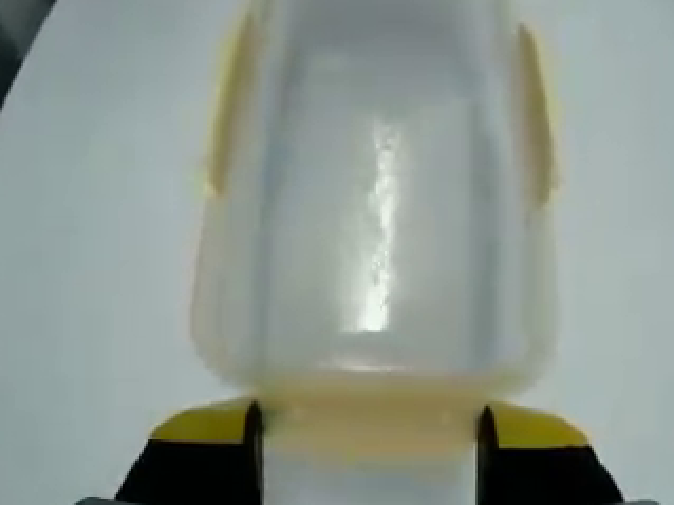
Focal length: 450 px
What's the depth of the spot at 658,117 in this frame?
212 millimetres

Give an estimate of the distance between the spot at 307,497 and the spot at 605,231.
191 millimetres

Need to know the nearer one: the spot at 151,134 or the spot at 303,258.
the spot at 303,258

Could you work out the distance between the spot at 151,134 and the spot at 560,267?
222 millimetres

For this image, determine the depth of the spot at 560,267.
195 millimetres

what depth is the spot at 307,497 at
177 millimetres

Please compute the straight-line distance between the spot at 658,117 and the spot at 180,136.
280 millimetres

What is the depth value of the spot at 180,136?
222 millimetres

